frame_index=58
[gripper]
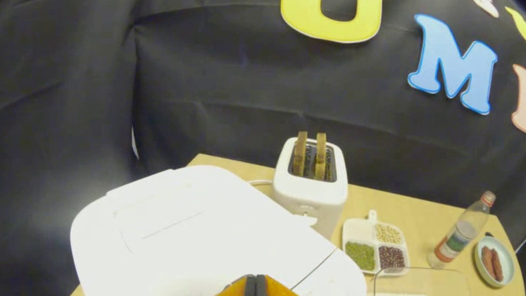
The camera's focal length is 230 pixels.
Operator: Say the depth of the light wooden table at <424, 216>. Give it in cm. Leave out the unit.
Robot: 55.2
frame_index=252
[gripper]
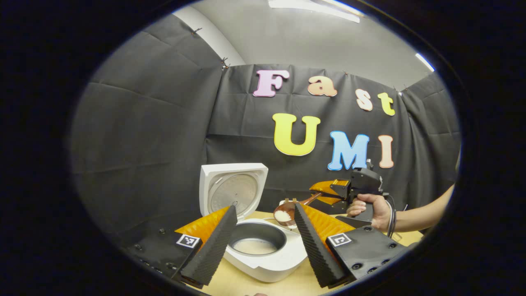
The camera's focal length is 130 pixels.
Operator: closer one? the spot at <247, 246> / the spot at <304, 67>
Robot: spot at <247, 246>
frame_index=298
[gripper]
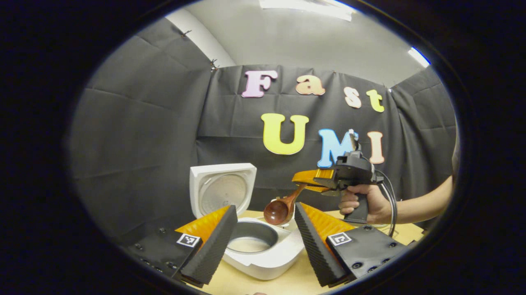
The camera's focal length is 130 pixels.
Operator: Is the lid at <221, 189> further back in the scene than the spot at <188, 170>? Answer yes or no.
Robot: No.
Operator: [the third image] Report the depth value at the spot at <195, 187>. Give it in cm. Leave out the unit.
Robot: 29.3
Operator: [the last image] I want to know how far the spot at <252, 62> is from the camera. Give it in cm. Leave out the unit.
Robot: 233.4
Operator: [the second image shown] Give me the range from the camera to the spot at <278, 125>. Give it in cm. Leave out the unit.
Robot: 93.6
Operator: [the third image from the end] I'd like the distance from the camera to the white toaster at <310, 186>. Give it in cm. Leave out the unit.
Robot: 38.6
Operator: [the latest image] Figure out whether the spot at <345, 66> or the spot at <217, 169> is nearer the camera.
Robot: spot at <217, 169>
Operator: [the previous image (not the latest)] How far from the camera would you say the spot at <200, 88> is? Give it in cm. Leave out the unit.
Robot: 83.0
